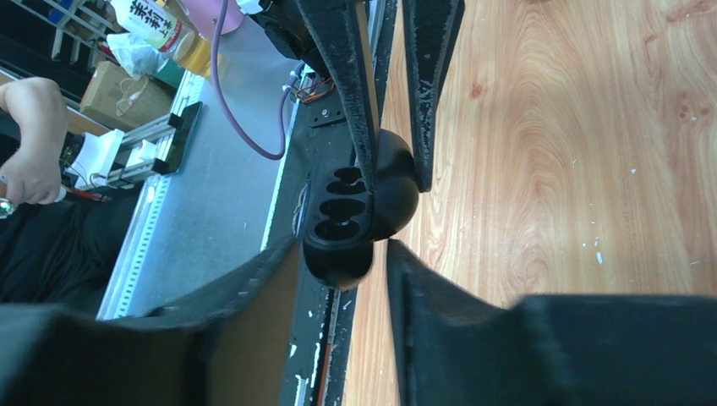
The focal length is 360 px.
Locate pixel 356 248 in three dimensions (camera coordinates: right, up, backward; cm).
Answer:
(0.0, -1.4, -11.1)

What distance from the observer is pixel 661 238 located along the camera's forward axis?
243 mm

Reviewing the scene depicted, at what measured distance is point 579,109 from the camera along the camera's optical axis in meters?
0.305

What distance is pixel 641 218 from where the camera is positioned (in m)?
0.254

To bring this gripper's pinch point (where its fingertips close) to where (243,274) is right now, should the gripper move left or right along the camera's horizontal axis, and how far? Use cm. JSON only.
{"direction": "left", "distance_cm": 2.5}

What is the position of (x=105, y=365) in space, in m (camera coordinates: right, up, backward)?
(-0.028, -0.018, -0.040)

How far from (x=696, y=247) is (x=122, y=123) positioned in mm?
3509

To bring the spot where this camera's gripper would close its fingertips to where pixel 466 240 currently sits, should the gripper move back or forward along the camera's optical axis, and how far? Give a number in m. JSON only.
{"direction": "forward", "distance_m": 0.174}

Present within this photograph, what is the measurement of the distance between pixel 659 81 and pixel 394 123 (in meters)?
0.240

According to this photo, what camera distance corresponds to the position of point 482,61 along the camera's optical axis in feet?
1.252

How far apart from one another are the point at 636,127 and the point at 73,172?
1.124 m

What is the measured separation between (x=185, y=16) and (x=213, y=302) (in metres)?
0.859

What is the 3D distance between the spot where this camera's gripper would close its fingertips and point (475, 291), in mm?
197

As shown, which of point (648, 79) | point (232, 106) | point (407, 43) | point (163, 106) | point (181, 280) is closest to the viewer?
point (407, 43)

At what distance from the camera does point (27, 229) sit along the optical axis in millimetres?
921

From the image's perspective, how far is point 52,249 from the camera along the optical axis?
3.073 feet

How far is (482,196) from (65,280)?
108.8 cm

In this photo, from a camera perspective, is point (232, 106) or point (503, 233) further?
point (232, 106)

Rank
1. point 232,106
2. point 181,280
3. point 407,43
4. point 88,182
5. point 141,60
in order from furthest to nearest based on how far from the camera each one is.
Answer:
1. point 141,60
2. point 88,182
3. point 232,106
4. point 181,280
5. point 407,43

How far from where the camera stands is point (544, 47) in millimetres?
345

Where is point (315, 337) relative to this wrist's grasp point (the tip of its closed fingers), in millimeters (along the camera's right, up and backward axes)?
(-36, -127, -236)

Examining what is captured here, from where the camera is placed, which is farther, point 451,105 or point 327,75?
point 327,75

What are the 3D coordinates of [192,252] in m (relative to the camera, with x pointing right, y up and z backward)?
(-0.264, -0.084, -0.588)

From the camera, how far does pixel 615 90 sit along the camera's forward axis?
29.3 cm

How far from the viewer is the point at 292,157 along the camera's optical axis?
1.675 ft

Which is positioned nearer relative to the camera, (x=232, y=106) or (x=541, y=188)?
(x=541, y=188)

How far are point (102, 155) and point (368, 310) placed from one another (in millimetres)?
880
